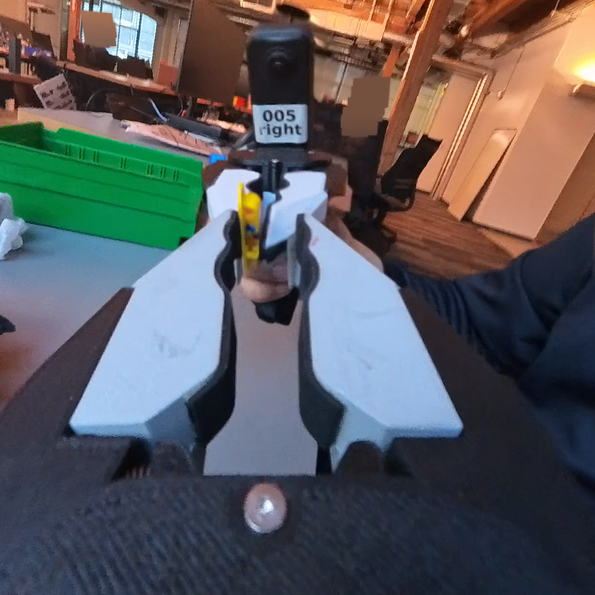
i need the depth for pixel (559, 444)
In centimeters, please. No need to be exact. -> Somewhere near 27 cm.
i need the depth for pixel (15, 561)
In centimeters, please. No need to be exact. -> Approximately 5 cm.
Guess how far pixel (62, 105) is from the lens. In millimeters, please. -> Its depth is about 2801 mm.
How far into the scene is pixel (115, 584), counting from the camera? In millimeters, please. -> Looks like 47 mm.
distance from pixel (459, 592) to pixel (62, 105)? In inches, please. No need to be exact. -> It's about 151 in.
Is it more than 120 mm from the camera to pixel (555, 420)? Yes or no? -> Yes.
